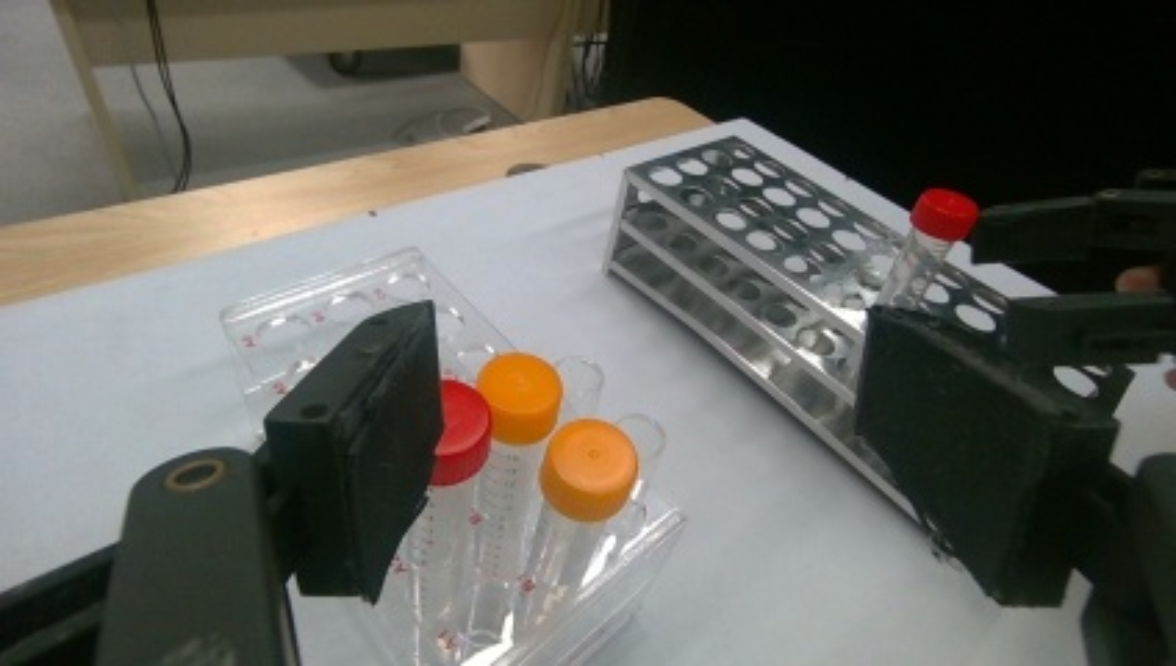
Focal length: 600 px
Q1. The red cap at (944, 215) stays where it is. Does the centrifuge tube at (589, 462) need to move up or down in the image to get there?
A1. Up

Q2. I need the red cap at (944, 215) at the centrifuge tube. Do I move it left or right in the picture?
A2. Left

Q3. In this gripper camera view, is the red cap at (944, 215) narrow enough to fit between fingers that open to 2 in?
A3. Yes

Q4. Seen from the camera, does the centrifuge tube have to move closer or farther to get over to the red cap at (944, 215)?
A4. Farther

